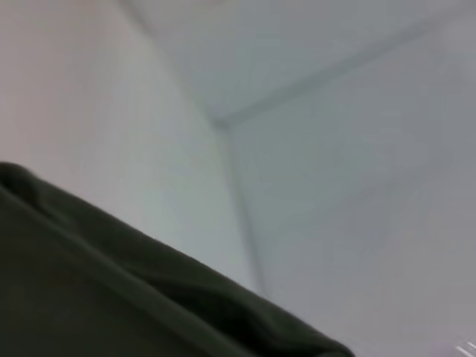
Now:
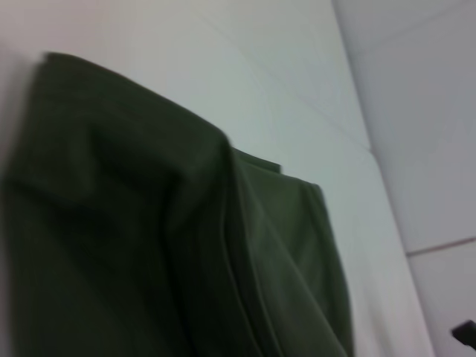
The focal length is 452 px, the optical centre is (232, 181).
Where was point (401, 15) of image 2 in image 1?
[296, 221]
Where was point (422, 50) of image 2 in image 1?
[312, 249]
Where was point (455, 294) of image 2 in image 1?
out of view
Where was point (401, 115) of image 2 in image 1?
[300, 298]
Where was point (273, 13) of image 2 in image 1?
[203, 233]
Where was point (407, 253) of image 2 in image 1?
out of view
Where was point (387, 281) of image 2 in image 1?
out of view
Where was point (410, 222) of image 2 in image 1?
out of view
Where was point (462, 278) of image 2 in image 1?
out of view
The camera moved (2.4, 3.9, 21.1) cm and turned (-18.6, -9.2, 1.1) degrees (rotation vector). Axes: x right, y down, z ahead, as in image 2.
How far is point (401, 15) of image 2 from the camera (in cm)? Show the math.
Match in image 1: (296, 221)
Lens distortion: small
With the camera's turn undone = (296, 221) rotated by (18.6, 9.2, -1.1) degrees = (375, 68)
Parallax in y = 68 - 15 = 53 px
Pixels from centre = 68 - 181 = -113 px
Depth = (focal length × move down - pixels from centre × move ahead) / parallax = (452 × 3.9 - (-113) × 21.1) / 53 = (1762.8 - (-2384.3)) / 53 = 4147.1 / 53 = 78.2 cm
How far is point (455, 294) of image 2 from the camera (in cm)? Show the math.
Match in image 1: out of view, so can't triangulate
Depth by eye ≈ 66.3 cm
